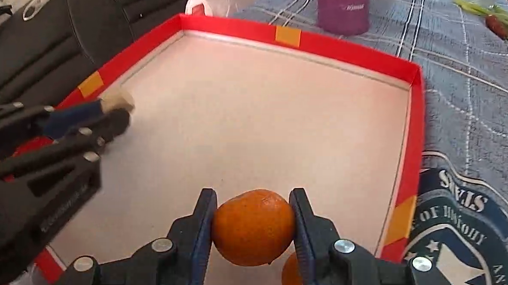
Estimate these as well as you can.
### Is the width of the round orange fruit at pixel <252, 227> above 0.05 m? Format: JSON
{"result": false}

